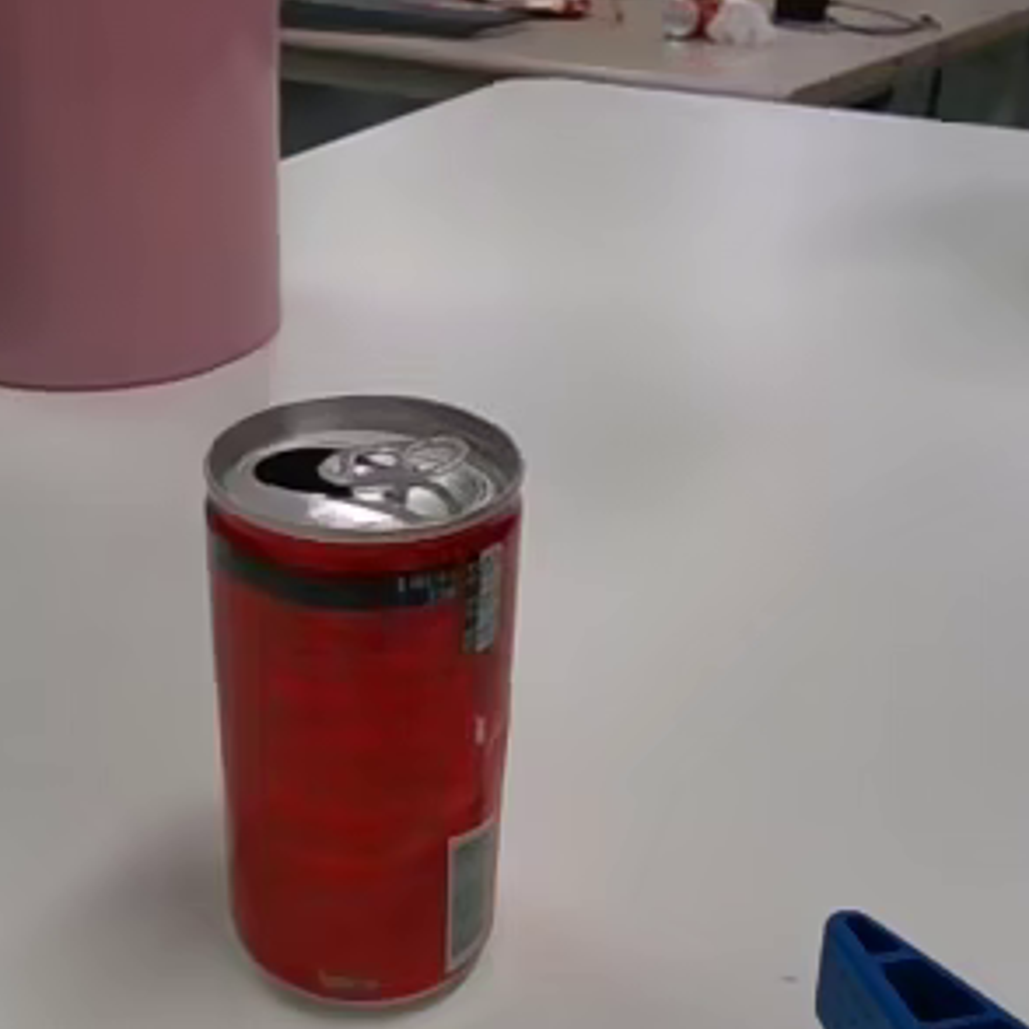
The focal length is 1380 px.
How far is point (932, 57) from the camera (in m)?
1.688
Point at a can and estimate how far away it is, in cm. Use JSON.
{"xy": [362, 596], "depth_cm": 20.9}
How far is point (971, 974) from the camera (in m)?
0.261
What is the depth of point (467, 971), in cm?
26.3
